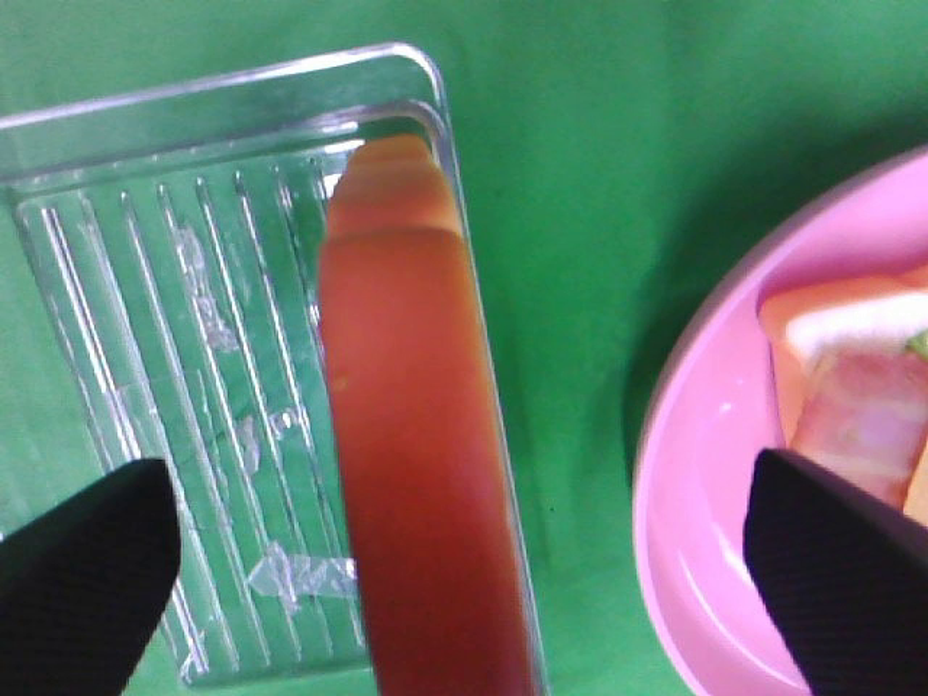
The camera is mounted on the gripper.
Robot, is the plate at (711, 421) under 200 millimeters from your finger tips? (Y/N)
Y.
